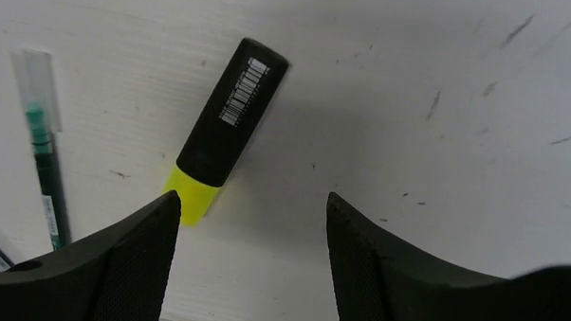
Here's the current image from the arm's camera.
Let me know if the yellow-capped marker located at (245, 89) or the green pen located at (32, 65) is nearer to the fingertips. the yellow-capped marker
